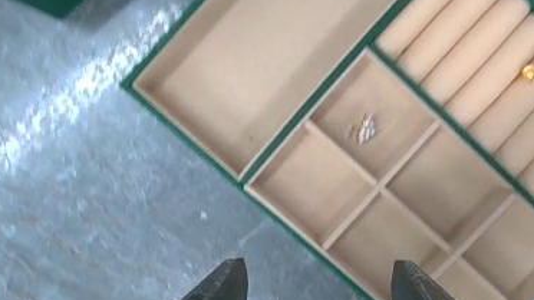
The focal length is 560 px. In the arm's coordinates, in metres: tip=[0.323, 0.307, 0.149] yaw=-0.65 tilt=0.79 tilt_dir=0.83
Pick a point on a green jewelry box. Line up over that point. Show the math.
Green jewelry box: at (372, 78)
Where the gripper would land: (299, 221)
Gap right in the picture ≈ 0.036 m
Gap up in the picture ≈ 0.067 m
Picture right, in the arm's axes = (cos(yaw), sin(yaw)) = (cos(-0.65), sin(-0.65)) = (0.796, -0.605)
Picture up, in the arm's axes = (-sin(yaw), cos(yaw)) = (0.605, 0.796)
Move = gap right × picture right + gap up × picture up = 0.036 × (0.796, -0.605) + 0.067 × (0.605, 0.796) = (0.069, 0.032) m
Goal = tip + move = (0.323, 0.307) + (0.069, 0.032) = (0.392, 0.339) m
Distance to move = √(0.069² + 0.032²) = 0.076 m
Lined up to begin with (within 0.02 m)? 0.076 ≥ 0.02, so no
